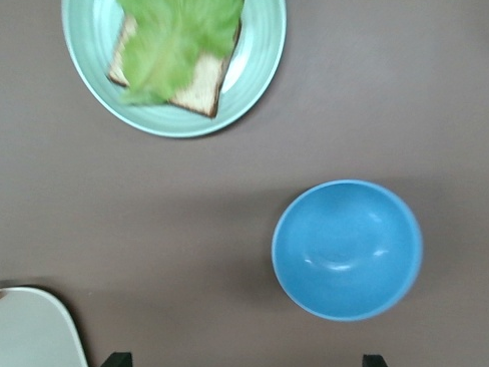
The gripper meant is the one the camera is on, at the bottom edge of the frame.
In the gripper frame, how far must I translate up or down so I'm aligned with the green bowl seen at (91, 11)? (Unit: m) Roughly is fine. Up by 0.23 m.
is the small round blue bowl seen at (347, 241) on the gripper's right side Yes.
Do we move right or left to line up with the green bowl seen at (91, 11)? Left.
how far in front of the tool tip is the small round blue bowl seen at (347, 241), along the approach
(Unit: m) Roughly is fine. 0.23 m.
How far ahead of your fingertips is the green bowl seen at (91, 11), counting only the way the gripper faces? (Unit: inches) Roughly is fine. 8 in.
